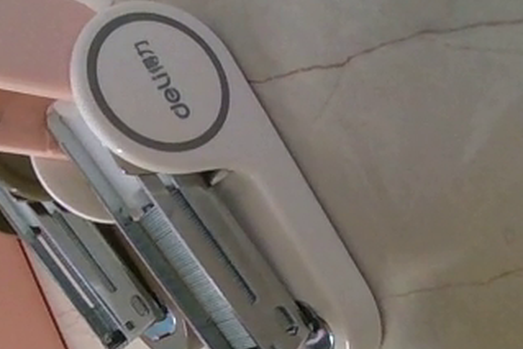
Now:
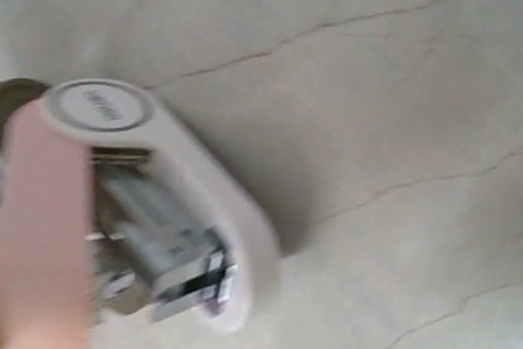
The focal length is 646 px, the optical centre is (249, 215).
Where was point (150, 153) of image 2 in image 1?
moved
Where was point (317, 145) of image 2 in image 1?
[412, 196]
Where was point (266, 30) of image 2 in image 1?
[339, 32]
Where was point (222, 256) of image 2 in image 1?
moved
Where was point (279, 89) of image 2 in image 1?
[358, 115]
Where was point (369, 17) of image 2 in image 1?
[507, 24]
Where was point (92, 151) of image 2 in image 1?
moved
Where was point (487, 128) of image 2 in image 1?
out of view
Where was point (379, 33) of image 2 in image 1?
out of view
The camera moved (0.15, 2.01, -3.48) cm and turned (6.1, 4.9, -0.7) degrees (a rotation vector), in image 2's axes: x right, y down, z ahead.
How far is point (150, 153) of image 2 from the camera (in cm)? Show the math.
Same point in image 1: it moved, so can't triangulate
Depth by eye ≈ 12.9 cm
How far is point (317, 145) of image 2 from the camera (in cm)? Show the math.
Same point in image 1: (412, 196)
Lens distortion: small
With the camera's turn undone = (412, 196) rotated by (-6.1, -4.9, 0.7) degrees = (354, 266)
Shift in y = 266 − 145 = 121 px
Pixels from centre = 266 − 215 = 51 px
Depth = (focal length × move down − pixels from centre × move ahead) / shift = (646 × 2.01 − 51 × (-3.48)) / 121 = (1298.46 − (-177.48)) / 121 = 1475.94 / 121 = 12.2 cm
